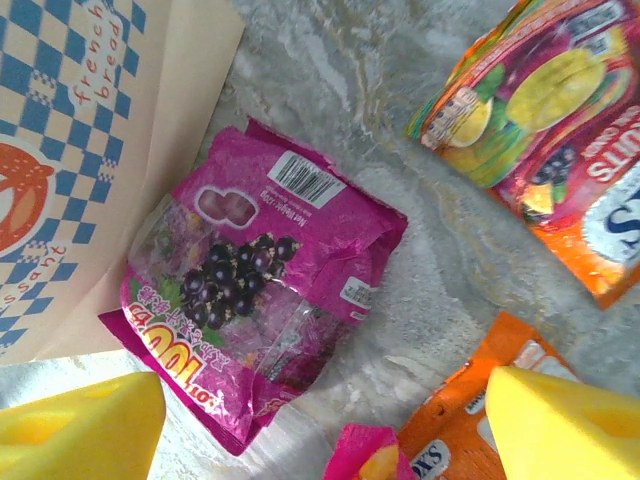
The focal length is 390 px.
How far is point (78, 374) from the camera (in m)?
0.32
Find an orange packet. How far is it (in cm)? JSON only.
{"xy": [540, 120], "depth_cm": 20.7}
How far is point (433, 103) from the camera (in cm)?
23.7
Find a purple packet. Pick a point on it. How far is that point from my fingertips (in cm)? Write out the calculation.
Where the fingertips would meet: at (325, 388), depth: about 9.3 cm
Purple packet: at (261, 301), depth: about 21.6 cm
Ahead = object depth - fingertip depth = 21.6 - 9.3 = 12.3 cm
Right of the fingertips: about -3.4 cm
Down from the fingertips: about -0.2 cm
Straight-line distance = sqrt(ahead^2 + right^2 + down^2) = sqrt(12.3^2 + (-3.4)^2 + (-0.2)^2) = 12.8 cm
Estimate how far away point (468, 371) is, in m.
0.22
